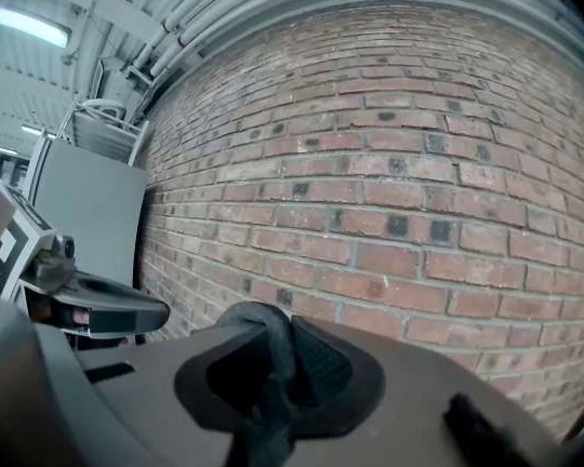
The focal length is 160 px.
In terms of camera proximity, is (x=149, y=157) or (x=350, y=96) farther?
(x=149, y=157)

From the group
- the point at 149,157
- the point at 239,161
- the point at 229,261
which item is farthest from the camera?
the point at 149,157

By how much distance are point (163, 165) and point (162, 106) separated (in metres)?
0.977

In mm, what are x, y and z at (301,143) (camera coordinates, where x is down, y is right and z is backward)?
(-218, 24, -368)

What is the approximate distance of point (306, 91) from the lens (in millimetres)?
383

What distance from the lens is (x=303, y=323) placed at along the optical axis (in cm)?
9.3

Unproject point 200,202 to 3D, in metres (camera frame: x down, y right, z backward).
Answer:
(-0.106, -0.306, -0.499)

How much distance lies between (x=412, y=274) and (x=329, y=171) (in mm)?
255

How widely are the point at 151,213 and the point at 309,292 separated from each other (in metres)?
0.879

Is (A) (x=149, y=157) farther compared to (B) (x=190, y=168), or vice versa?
(A) (x=149, y=157)

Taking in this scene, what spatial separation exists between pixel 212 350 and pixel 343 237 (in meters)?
0.285

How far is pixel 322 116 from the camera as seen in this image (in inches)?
13.93

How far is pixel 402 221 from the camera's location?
0.871 feet

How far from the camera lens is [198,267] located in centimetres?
46.7

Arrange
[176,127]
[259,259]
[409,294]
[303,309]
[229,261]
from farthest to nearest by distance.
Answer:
[176,127] > [229,261] > [259,259] > [303,309] > [409,294]

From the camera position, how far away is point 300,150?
36.6 cm

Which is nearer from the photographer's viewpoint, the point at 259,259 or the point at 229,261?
the point at 259,259

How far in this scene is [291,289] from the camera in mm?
335

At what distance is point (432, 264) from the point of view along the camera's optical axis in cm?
23.6

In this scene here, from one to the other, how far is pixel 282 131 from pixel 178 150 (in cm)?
58.7

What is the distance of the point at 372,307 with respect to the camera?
268 millimetres

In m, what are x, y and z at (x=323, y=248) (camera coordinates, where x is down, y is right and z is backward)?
(0.029, 0.063, -0.318)

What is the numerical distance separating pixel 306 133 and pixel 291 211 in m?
0.199
